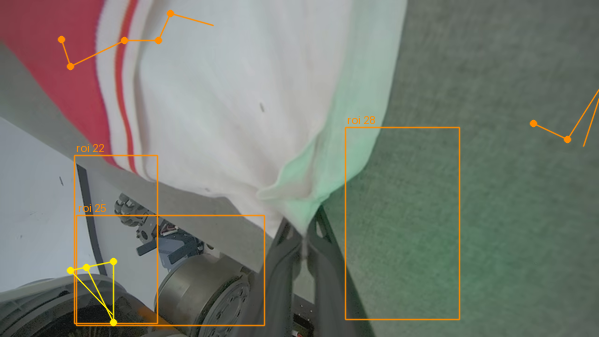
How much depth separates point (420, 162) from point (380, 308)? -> 1.4 in.
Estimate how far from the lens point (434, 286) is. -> 4.1 in.
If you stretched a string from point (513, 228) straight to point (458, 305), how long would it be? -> 1.8 in.
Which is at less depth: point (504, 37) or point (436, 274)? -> Point (504, 37).
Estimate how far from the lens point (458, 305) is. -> 4.1 in.
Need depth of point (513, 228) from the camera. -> 3.2 in.
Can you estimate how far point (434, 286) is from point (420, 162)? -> 2.4 in.
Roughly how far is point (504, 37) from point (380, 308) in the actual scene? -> 5.0 in.
